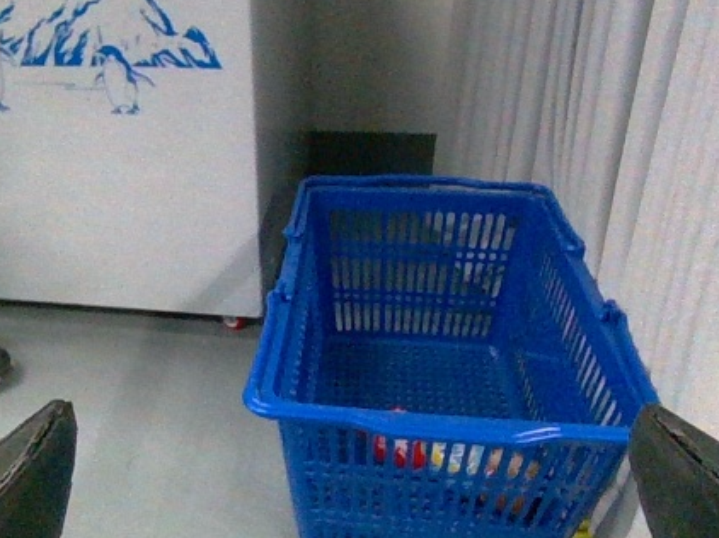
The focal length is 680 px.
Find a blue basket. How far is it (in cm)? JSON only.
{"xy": [445, 372], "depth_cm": 89.1}
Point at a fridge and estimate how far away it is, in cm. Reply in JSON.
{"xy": [55, 82], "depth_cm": 85.2}
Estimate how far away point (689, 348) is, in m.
0.526
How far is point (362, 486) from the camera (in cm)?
62.4
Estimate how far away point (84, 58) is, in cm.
82.7
